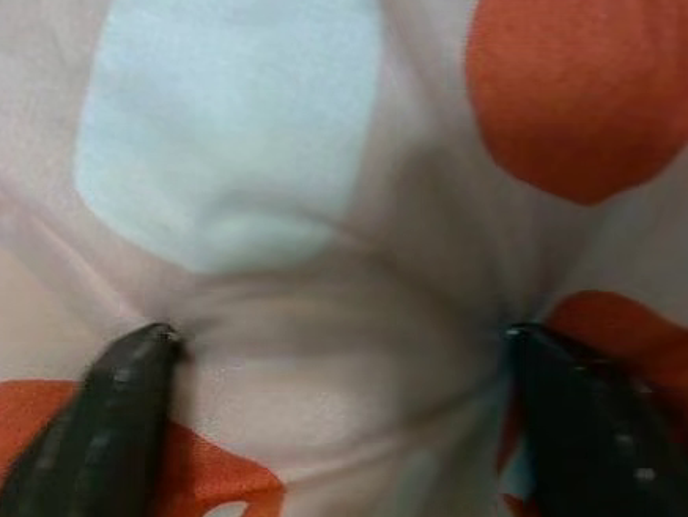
Input: Estimate the distance from the camera to the point at <177, 470>.
Output: roughly 98 mm
Input: I need to know: is the point at <225, 508> over 40 mm from the camera? (yes/no)
Output: yes
Input: Measure the point at <443, 418> to the point at <436, 472>, straight line.
Output: roughly 8 mm
Input: How much distance separates the camera from the point at <651, 144>?
Output: roughly 85 mm
Input: The point at <225, 508> to the point at <177, 470>, how far?
Output: roughly 10 mm
Input: If you stretched a string from the point at <658, 360> straight to the point at <399, 128>, how long would it be?
Output: roughly 48 mm
